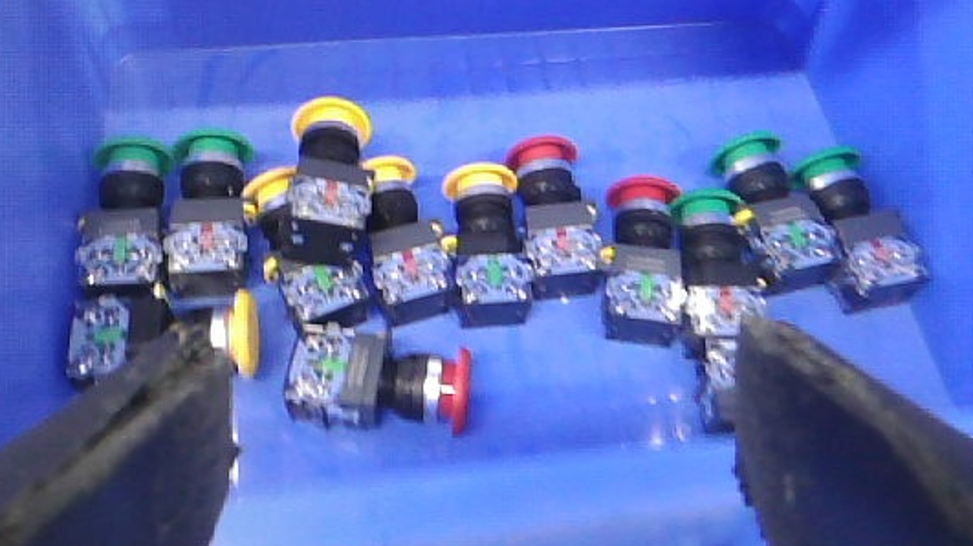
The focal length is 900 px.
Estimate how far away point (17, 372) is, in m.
0.34
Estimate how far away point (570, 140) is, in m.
0.50
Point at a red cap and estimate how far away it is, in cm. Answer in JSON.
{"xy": [642, 185], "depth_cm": 44.6}
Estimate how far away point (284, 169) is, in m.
0.43
